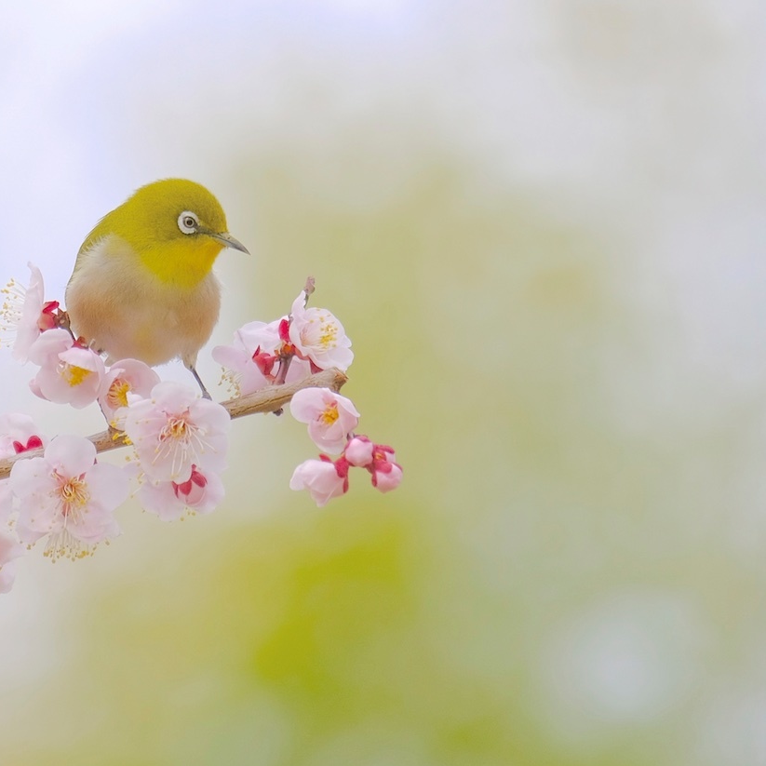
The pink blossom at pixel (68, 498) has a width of 27 mm.
